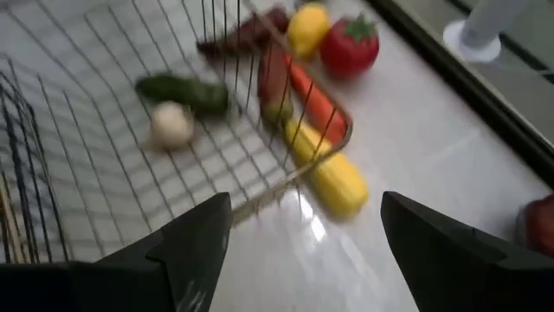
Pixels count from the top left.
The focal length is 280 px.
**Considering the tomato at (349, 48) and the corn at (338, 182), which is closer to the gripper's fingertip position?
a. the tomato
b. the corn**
b

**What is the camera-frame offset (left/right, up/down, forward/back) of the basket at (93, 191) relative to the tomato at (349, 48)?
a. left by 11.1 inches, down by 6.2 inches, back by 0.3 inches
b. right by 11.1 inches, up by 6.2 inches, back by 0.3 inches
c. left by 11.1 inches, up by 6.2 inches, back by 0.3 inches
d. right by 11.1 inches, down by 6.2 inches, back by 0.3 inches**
a

